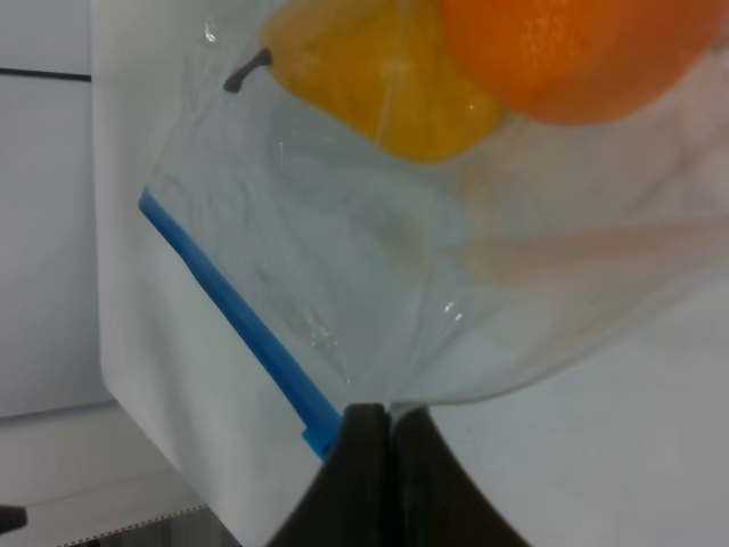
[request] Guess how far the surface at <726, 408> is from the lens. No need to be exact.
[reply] 197 mm
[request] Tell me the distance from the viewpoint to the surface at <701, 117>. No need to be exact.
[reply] 198 mm
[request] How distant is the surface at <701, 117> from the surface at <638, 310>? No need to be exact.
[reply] 60 mm
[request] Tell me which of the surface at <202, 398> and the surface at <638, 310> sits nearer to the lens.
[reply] the surface at <638, 310>
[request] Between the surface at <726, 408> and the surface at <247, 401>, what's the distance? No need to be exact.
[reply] 309 mm
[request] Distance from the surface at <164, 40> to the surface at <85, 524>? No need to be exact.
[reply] 773 mm
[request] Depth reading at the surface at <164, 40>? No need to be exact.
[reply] 505 mm
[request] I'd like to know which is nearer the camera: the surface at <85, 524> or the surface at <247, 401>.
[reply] the surface at <247, 401>
